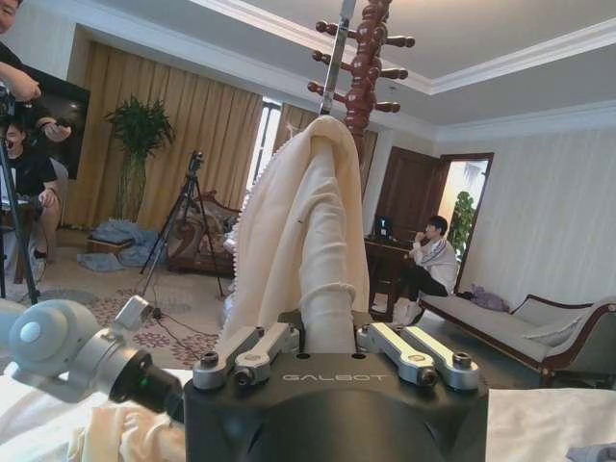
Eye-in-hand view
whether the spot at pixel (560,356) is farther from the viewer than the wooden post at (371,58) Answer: Yes
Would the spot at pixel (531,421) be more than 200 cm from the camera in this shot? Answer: No
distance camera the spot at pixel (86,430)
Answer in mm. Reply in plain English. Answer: The spot at pixel (86,430) sits 551 mm from the camera.
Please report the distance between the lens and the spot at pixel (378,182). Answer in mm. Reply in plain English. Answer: Measured from the camera, the spot at pixel (378,182) is 4956 mm away.
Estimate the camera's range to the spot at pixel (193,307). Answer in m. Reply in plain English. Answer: The range from the camera to the spot at pixel (193,307) is 2.882 m.
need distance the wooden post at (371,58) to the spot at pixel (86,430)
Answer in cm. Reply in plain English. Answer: The distance from the wooden post at (371,58) to the spot at pixel (86,430) is 99.1 cm.
